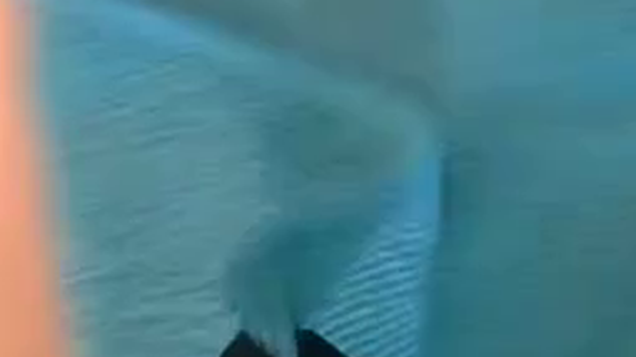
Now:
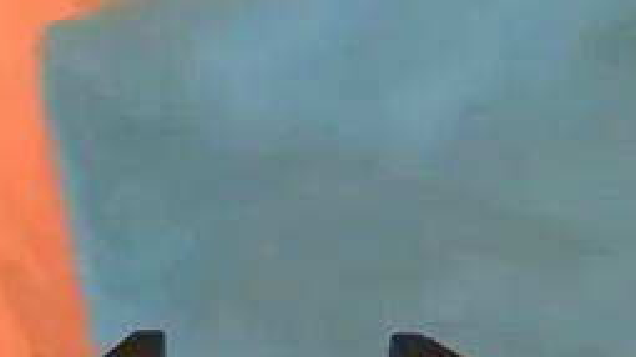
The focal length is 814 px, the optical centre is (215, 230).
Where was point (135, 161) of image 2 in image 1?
out of view
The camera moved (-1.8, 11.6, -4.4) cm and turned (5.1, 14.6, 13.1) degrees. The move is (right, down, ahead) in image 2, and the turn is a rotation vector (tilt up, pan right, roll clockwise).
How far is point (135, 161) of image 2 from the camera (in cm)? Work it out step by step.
Same point in image 1: out of view, so can't triangulate
Depth ≈ 19.7 cm
